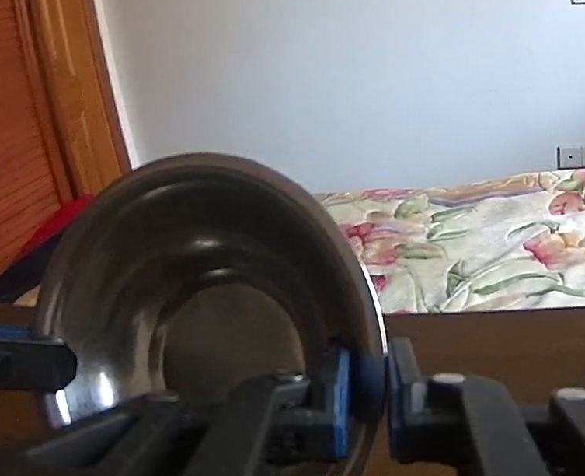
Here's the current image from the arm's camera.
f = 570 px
Query: the depth at the surface at (x=368, y=85)?
Options: 166.3 inches | 81.9 inches
Result: 81.9 inches
Query: the surface at (x=40, y=155) vs the surface at (x=565, y=358), which is further away
Options: the surface at (x=565, y=358) | the surface at (x=40, y=155)
Result: the surface at (x=40, y=155)
Query: From where this photo was taken, how far away is the surface at (x=498, y=334)?
Options: 2.8 inches | 8.8 inches | 15.5 inches | 5.0 inches
Result: 15.5 inches
Query: Tell me how far into the scene the surface at (x=212, y=337) sits, measured from the camera.
Options: 7.6 inches | 16.5 inches | 11.2 inches
Result: 7.6 inches
Query: Now find how far the surface at (x=40, y=155) is from the surface at (x=565, y=358).
Options: 26.8 inches | 105.2 inches | 53.1 inches
Result: 53.1 inches
Query: Which has the larger distance to the camera, the surface at (x=1, y=225) or the surface at (x=59, y=342)?
Options: the surface at (x=59, y=342) | the surface at (x=1, y=225)
Result: the surface at (x=1, y=225)
